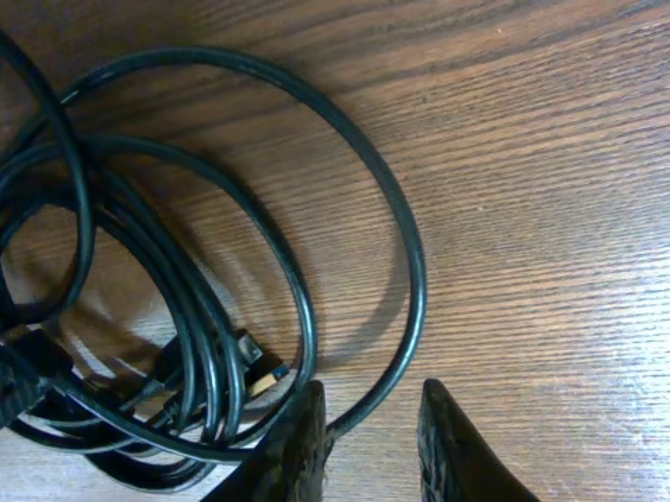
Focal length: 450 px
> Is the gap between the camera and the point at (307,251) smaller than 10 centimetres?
no
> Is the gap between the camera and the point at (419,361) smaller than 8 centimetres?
no
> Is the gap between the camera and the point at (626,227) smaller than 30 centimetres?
yes
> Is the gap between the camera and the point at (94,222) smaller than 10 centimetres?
no
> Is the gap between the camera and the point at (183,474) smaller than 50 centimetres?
yes
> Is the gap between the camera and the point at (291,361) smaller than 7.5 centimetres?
no
